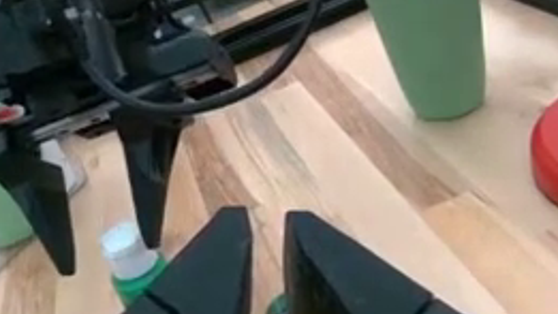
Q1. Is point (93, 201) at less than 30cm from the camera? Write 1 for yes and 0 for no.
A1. 0

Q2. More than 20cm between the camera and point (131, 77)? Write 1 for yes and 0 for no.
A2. 1

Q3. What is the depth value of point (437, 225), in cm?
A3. about 46cm

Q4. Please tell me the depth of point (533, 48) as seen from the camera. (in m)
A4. about 0.62m

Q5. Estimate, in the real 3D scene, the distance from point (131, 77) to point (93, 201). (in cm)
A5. about 31cm

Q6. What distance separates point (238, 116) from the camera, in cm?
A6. about 68cm

